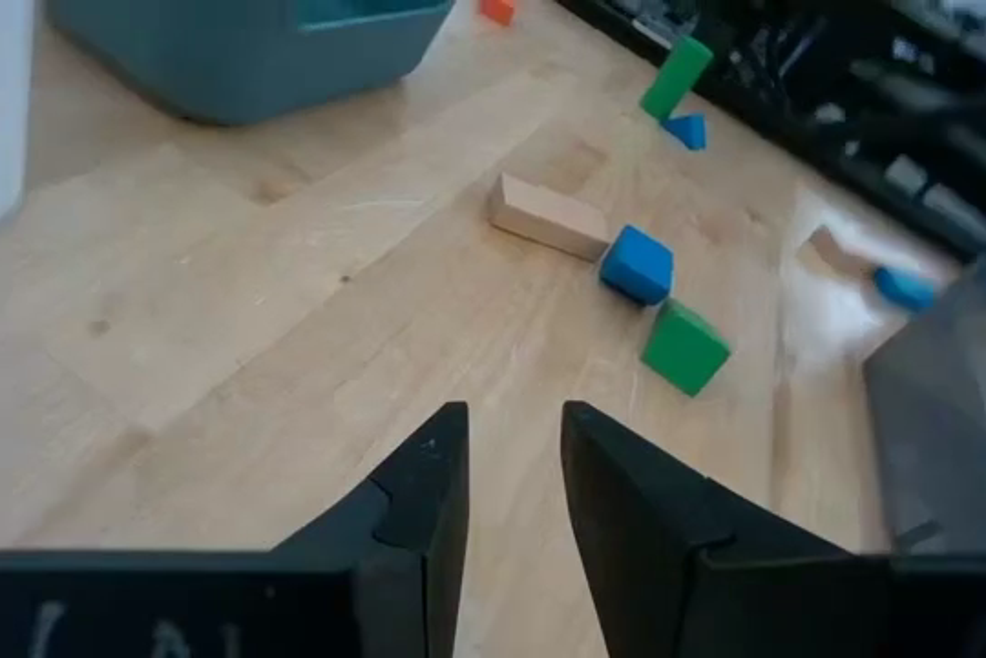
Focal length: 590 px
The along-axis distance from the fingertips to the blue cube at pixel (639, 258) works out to seven inches.
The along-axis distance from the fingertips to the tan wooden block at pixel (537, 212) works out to eight inches.
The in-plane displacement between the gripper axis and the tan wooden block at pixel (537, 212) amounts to one inch to the right and one inch up.
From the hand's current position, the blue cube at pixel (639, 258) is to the right.
